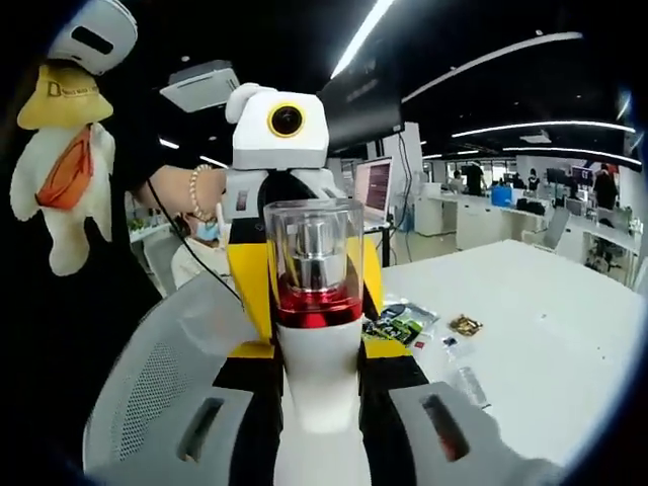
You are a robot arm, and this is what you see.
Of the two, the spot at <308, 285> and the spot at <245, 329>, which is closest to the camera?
the spot at <308, 285>
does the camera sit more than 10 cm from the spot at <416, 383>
nope
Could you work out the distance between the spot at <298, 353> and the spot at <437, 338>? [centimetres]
36.3 cm
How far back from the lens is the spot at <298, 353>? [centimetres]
8.2 cm
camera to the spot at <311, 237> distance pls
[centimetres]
7.7 cm
